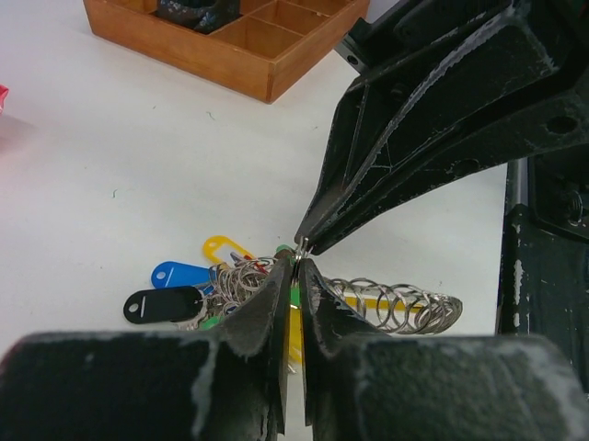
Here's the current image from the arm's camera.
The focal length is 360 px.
**Question:** Someone sharing the camera's viewpoint is told to glance toward the black tag at pixel <168, 303>. With 12 o'clock straight ahead, should they glance nearer 9 o'clock or 3 o'clock? Format: JSON
**Answer:** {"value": "9 o'clock"}

**Question:** If the black tag at pixel <168, 303> gets towed away from the middle of the image, which side goes last, right or left? Format: JSON
**Answer:** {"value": "right"}

**Question:** Does hugging the right side of the frame give less or more clearance from the blue tag at pixel <170, 275> than hugging the left side? Format: JSON
**Answer:** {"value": "more"}

